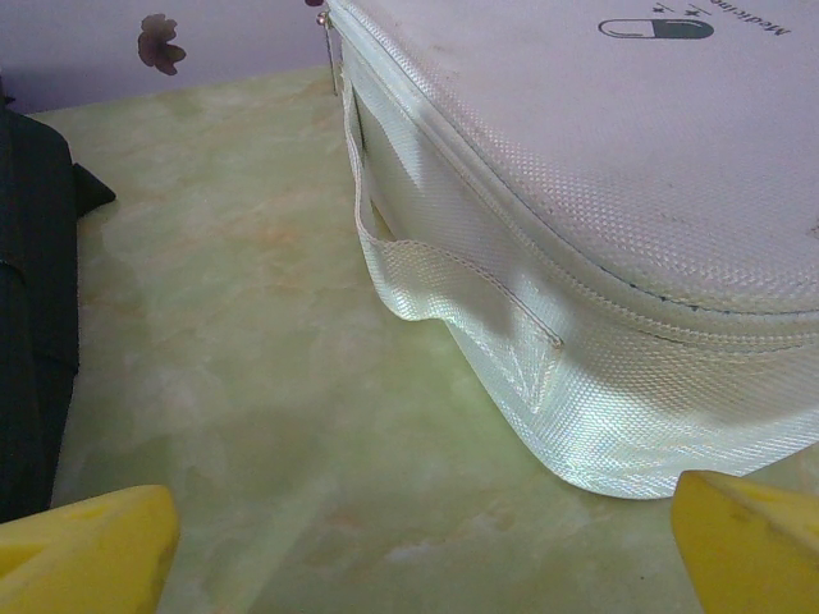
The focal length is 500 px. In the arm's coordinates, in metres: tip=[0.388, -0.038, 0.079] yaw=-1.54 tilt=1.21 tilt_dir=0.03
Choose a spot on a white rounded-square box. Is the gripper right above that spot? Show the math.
White rounded-square box: at (614, 191)
Where the gripper would land: (428, 600)
Offset right in the picture ~ 0.045 m
Offset up in the picture ~ 0.057 m
Picture right, in the arm's axes = (cos(yaw), sin(yaw)) = (cos(-1.54), sin(-1.54)) = (0.031, -1.000)
Picture up, in the arm's axes = (-sin(yaw), cos(yaw)) = (1.000, 0.031)
Move = offset right * picture right + offset up * picture up = 0.045 * (0.031, -1.000) + 0.057 * (1.000, 0.031) = (0.058, -0.043) m
New position = tip + move = (0.388, -0.038) + (0.058, -0.043) = (0.446, -0.081) m
Length of the move = sqrt(0.058**2 + (-0.043)**2) = 0.072 m
Lined up (within 0.02 m)? 0.072 >= 0.02, so no
